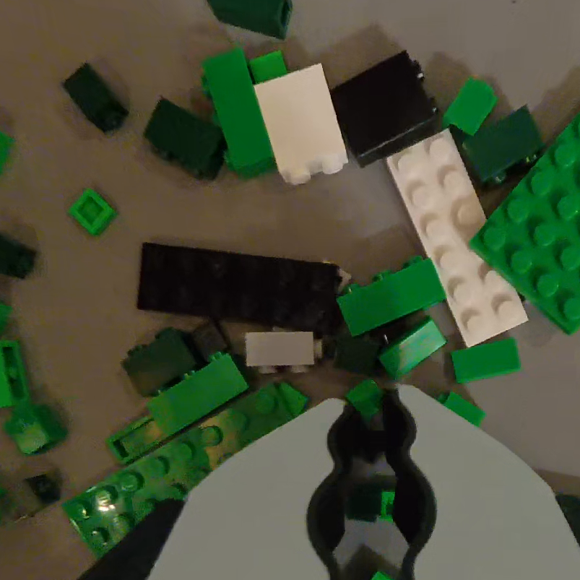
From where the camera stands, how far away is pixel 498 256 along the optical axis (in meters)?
0.134

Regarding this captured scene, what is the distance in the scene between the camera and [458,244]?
0.141 meters

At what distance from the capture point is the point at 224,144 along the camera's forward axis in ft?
0.505

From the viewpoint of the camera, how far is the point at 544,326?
5.42 inches

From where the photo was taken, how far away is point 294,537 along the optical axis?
0.269ft

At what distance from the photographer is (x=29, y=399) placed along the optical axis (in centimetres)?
15.8
